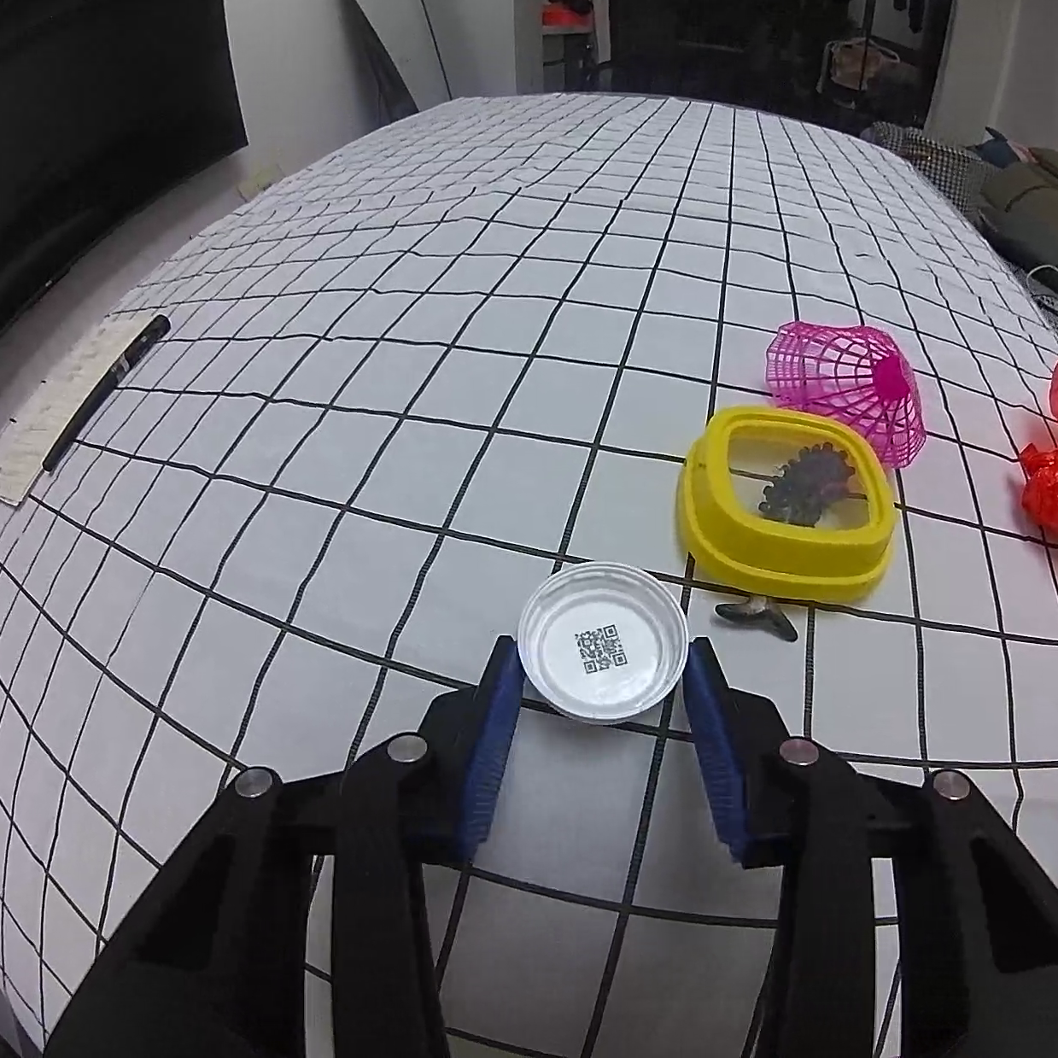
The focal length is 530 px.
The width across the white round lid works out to 42 mm.
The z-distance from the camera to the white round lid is 130 mm.
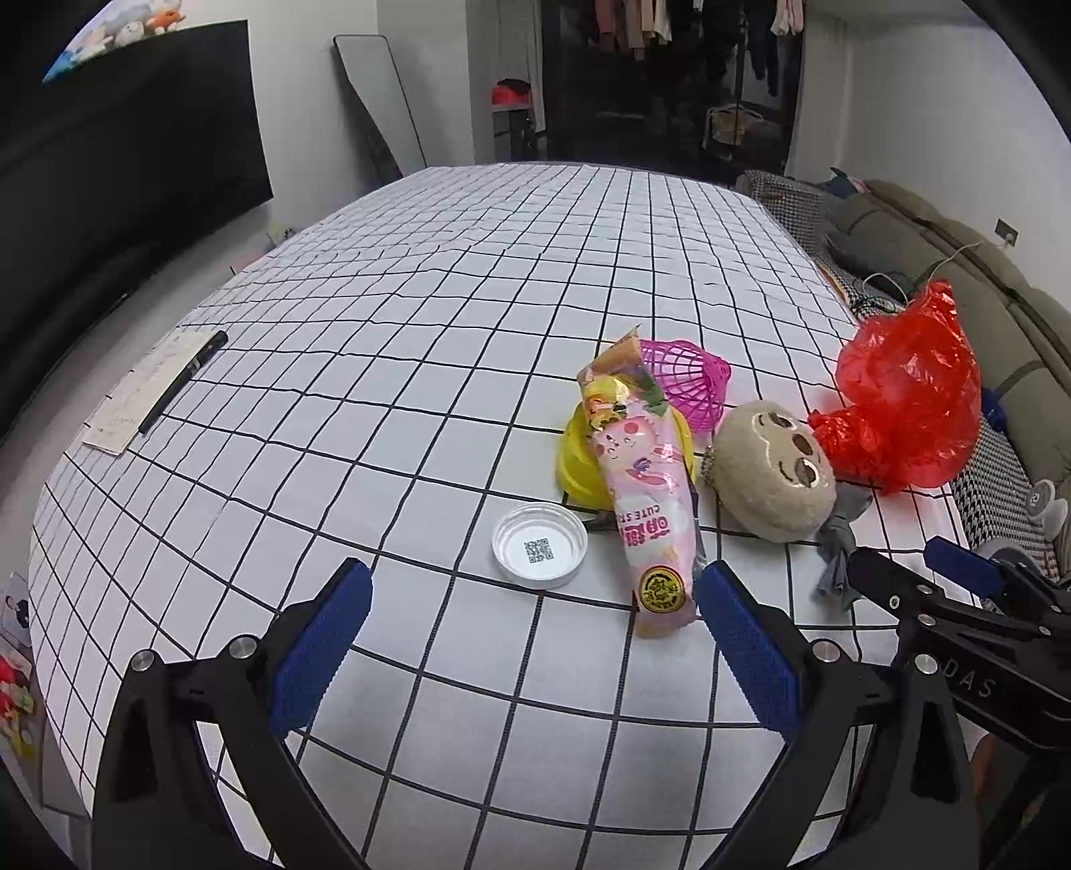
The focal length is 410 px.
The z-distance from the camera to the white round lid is 181 mm.
